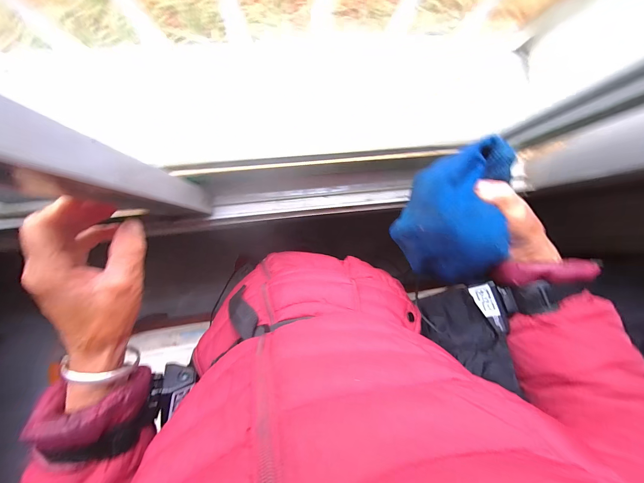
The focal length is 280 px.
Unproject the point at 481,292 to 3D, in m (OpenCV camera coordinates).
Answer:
(0.200, 0.064, 0.352)

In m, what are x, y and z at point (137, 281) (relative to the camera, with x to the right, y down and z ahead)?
(-0.157, 0.034, 0.238)

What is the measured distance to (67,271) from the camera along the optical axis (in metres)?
0.210

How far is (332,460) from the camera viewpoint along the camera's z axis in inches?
5.37

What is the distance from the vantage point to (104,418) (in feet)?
0.740

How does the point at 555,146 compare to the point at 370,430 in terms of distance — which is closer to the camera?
the point at 370,430

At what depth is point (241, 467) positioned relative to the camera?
14.2cm

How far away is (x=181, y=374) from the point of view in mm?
287

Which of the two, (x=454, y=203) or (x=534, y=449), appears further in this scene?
(x=454, y=203)

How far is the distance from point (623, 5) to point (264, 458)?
0.651 metres

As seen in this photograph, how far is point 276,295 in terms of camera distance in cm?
38.2

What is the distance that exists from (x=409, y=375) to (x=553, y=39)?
1.920 feet

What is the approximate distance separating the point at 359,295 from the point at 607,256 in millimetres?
708

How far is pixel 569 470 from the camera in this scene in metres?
0.134

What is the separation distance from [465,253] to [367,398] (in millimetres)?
225

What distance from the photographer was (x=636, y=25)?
373mm

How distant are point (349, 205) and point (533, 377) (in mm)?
325

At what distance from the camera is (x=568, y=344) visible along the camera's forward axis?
28.9cm

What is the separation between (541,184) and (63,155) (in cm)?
59.9

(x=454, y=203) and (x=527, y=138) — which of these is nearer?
(x=454, y=203)

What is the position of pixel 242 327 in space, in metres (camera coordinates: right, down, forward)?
(-0.095, 0.103, 0.334)

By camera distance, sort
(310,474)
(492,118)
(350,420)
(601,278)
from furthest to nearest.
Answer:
1. (601,278)
2. (492,118)
3. (350,420)
4. (310,474)

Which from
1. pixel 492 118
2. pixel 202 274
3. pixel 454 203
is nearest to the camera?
pixel 454 203
